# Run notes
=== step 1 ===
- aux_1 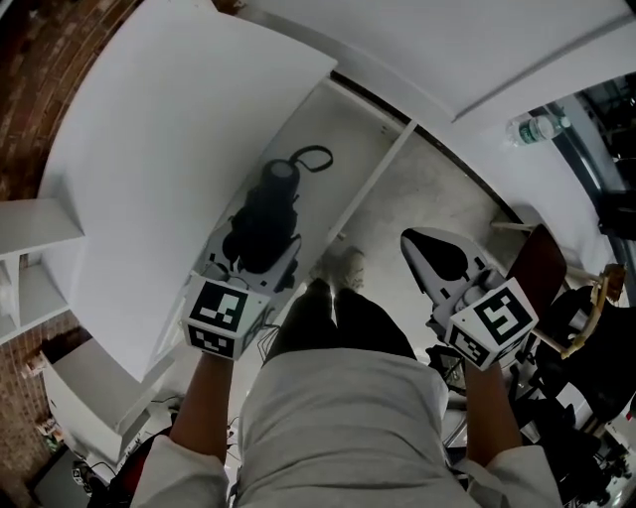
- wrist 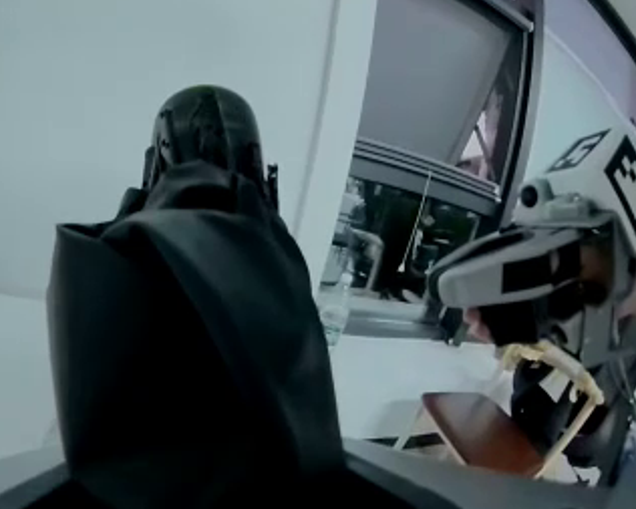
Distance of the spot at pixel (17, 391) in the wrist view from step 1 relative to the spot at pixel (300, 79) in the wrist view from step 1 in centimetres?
78.1 centimeters
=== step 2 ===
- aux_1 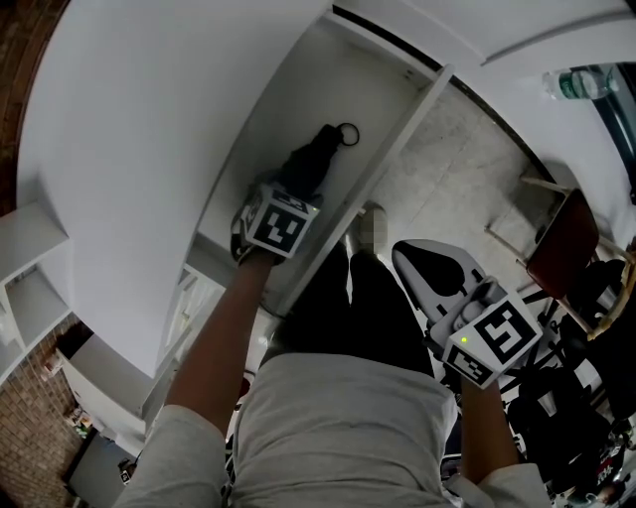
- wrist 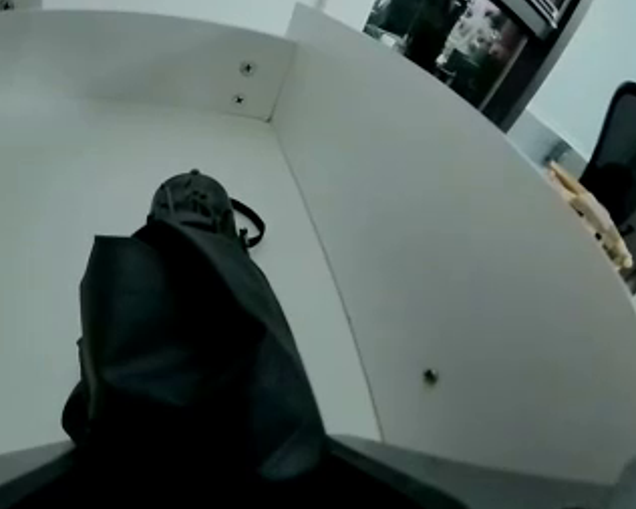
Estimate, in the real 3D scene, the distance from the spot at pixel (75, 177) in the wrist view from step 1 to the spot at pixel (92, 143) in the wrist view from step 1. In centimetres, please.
8.9 centimeters
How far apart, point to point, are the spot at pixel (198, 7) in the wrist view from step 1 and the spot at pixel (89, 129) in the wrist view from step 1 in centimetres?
36.9 centimeters
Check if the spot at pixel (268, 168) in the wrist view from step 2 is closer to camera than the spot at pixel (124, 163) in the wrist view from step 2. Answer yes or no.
no
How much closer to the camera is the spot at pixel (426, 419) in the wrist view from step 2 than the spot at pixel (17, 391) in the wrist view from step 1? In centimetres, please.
5.5 centimeters
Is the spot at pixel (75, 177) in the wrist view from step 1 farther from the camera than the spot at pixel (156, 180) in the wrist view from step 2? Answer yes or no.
yes
